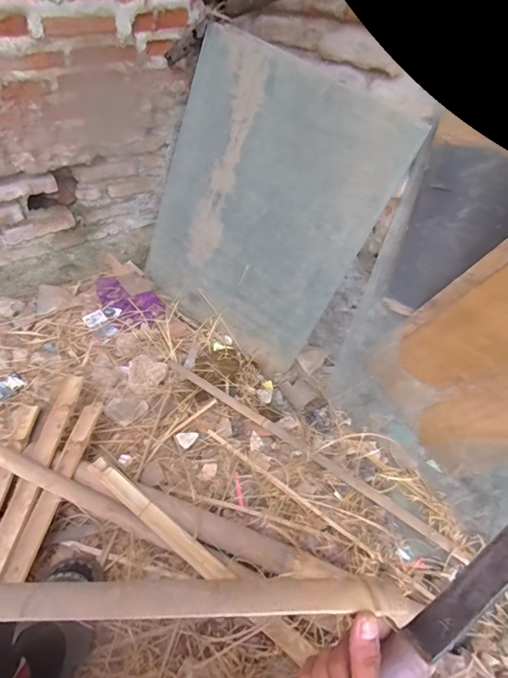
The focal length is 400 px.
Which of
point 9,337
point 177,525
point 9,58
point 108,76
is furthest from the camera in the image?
point 9,337

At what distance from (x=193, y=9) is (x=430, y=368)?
1148 millimetres

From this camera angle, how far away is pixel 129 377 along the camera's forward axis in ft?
3.696

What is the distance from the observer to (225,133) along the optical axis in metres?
1.102

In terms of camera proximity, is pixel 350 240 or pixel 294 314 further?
pixel 294 314

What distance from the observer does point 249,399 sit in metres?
1.147

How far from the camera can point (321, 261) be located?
102.0 centimetres

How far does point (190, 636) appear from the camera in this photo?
2.558ft

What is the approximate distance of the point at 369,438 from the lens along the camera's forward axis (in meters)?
1.053

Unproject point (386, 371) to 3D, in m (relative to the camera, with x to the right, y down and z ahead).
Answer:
(0.351, 0.087, 1.067)

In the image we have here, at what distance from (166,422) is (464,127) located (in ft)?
3.054

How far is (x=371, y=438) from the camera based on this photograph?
1.052 meters

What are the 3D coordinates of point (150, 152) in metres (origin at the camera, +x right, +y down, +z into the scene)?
(-0.330, -0.594, 1.281)

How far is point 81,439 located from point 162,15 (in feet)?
3.629

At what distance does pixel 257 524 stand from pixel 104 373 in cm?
58.6

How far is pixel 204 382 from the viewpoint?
116.0 centimetres

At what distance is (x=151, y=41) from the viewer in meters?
1.095

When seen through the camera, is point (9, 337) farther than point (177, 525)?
Yes

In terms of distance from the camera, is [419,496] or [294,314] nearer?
[419,496]

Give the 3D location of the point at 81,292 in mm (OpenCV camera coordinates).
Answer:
(-582, -158, 1354)

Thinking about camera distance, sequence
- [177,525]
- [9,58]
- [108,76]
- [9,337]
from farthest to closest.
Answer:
[9,337]
[108,76]
[9,58]
[177,525]

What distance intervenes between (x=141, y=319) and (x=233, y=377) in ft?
1.183

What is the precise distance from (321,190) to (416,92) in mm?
270
